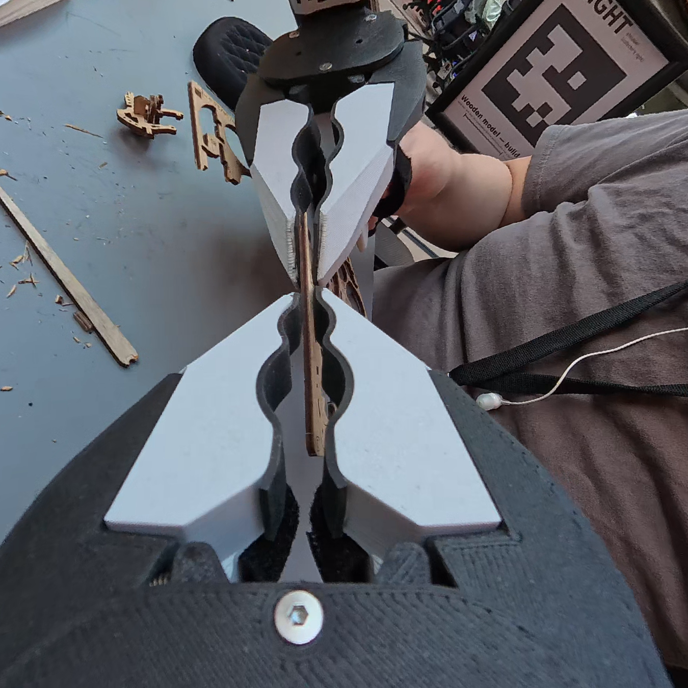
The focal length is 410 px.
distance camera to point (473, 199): 0.35 meters
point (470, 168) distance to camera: 0.34 meters
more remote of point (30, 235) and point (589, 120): point (589, 120)
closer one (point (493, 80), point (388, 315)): point (388, 315)
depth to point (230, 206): 0.26 meters
